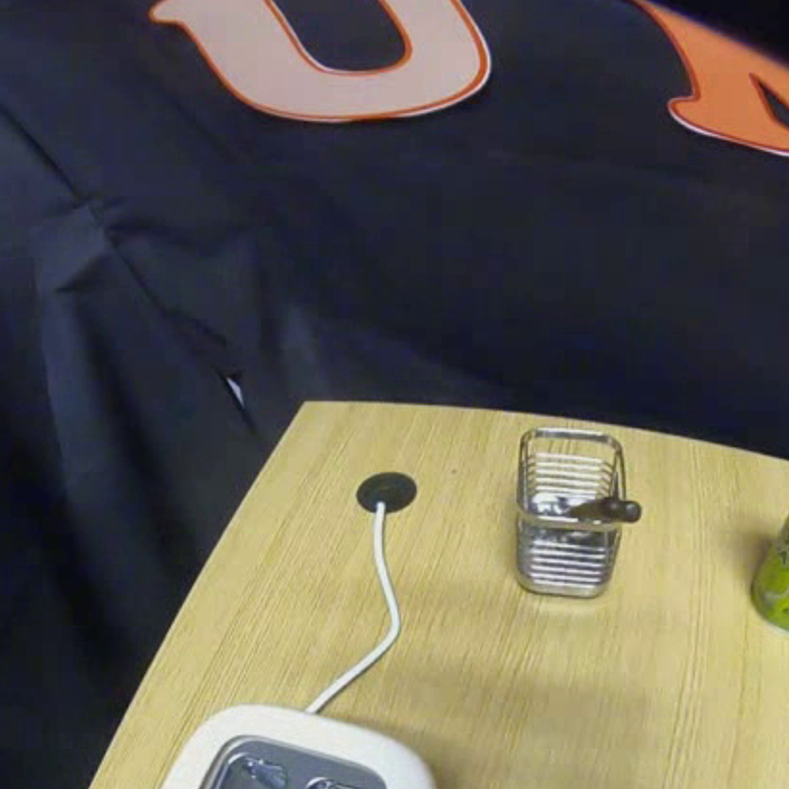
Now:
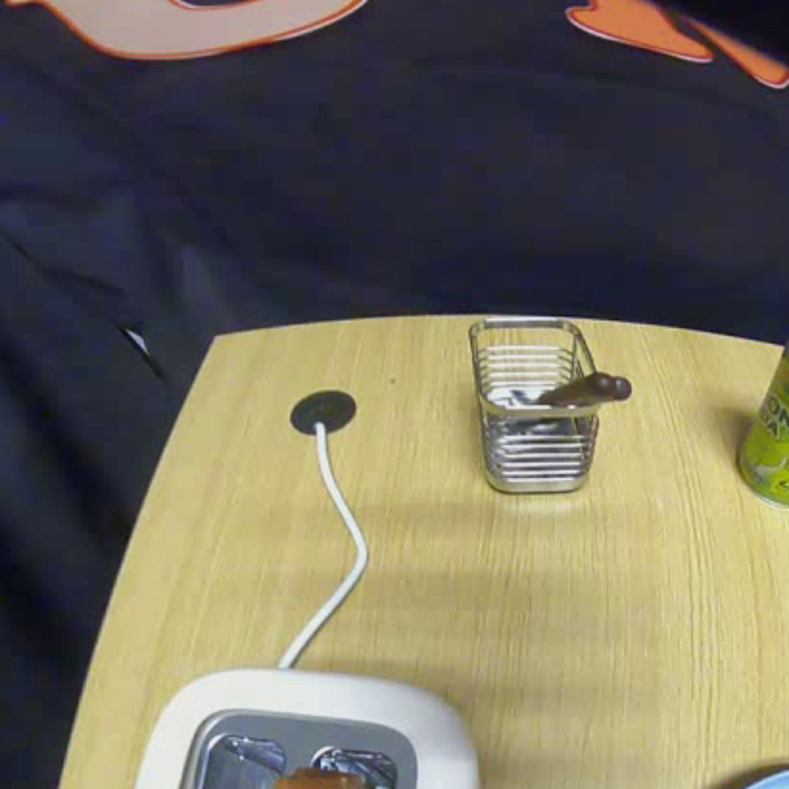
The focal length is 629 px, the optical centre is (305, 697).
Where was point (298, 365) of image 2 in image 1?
[373, 443]
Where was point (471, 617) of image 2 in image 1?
[478, 695]
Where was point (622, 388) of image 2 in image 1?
[633, 513]
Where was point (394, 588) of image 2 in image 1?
[417, 660]
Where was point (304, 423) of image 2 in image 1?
[368, 499]
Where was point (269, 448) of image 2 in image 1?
[333, 517]
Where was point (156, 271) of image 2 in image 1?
[262, 326]
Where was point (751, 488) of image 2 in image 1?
[758, 611]
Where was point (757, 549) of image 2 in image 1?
[751, 669]
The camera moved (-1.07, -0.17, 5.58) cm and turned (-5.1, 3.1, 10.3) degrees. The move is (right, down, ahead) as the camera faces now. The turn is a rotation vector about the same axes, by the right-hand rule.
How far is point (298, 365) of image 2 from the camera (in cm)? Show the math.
In image 1: (373, 443)
Lens distortion: too large to triangulate
Estimated depth ≈ 51.0 cm
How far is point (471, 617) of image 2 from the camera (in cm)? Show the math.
In image 1: (478, 695)
Lens distortion: too large to triangulate
Estimated depth ≈ 38.8 cm
